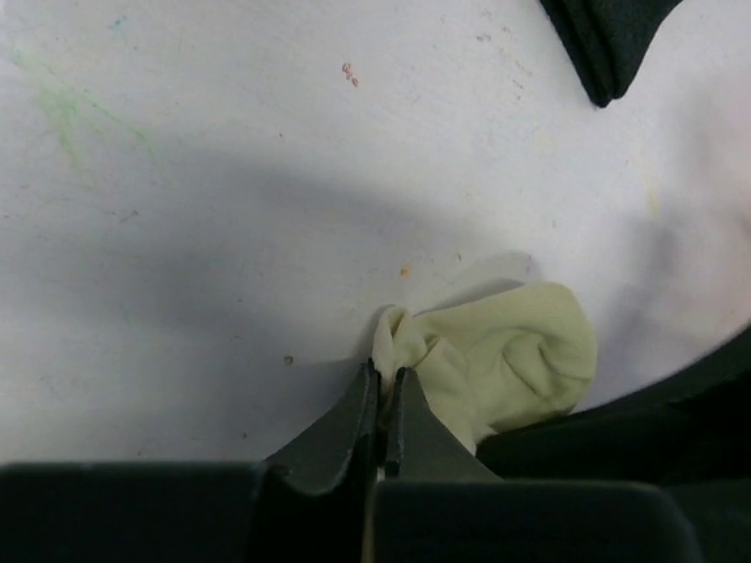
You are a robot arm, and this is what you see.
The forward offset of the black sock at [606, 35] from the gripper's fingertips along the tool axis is 3.7 in.
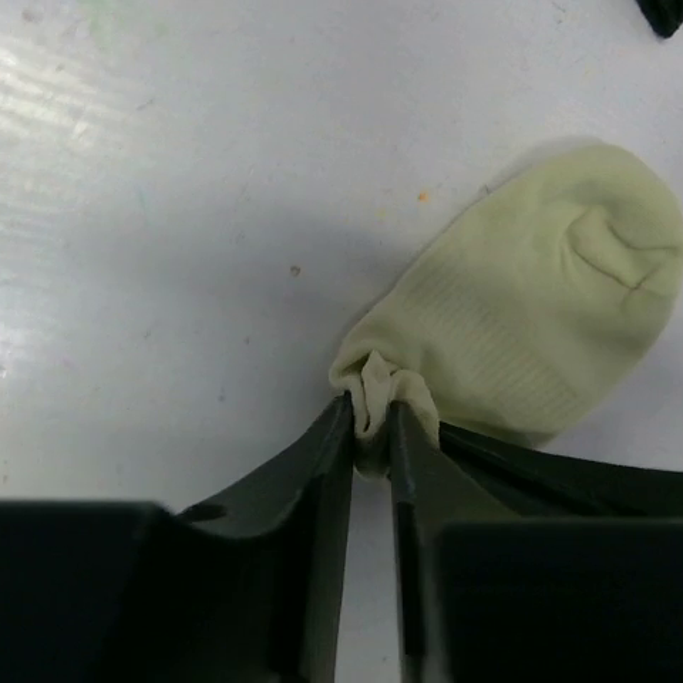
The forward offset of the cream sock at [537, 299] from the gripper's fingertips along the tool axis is 1.8 in.
